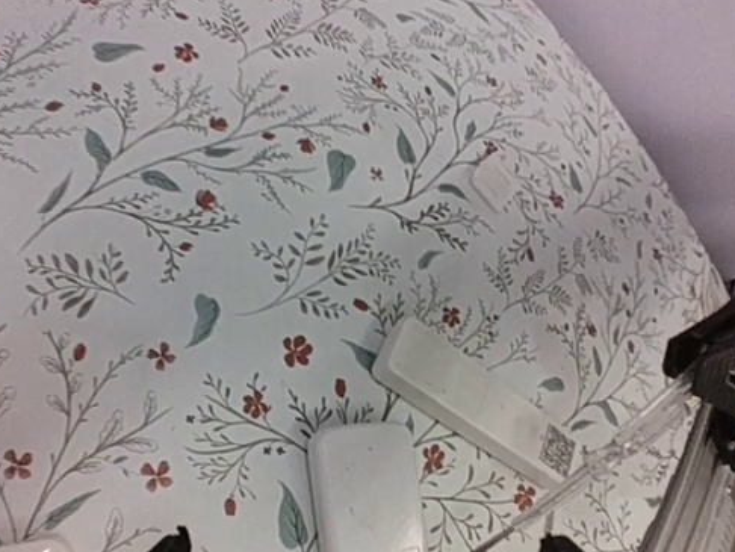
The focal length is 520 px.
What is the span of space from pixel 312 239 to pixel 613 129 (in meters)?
0.44

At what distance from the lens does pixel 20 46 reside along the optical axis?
0.785ft

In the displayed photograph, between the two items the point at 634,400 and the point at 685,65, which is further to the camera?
the point at 685,65

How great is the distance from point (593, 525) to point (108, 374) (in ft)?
1.05

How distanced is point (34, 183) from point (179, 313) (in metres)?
0.10

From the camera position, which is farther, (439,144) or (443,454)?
(439,144)

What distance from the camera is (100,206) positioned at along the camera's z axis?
0.766ft

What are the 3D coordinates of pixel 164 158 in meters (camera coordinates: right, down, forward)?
(-0.110, -0.065, 0.260)

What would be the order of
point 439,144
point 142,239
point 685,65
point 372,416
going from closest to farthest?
point 142,239, point 372,416, point 439,144, point 685,65

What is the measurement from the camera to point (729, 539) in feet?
1.27

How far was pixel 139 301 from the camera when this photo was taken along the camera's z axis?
22.6 cm

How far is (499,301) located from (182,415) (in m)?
0.22

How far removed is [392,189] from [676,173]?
48.7 centimetres

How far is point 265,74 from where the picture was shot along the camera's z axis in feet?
1.04

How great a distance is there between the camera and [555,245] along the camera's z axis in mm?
396

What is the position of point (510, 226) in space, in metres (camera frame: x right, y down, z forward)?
(0.107, -0.038, 0.376)

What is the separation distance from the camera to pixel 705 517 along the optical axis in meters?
0.38

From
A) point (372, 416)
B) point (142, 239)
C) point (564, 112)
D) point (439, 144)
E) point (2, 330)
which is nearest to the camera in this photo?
point (2, 330)

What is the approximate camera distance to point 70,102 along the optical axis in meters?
0.24

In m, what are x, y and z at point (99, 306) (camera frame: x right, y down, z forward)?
(-0.124, 0.013, 0.216)

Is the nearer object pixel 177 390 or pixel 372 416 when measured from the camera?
pixel 177 390

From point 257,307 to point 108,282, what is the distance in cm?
7.6

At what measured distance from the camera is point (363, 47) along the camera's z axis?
377mm
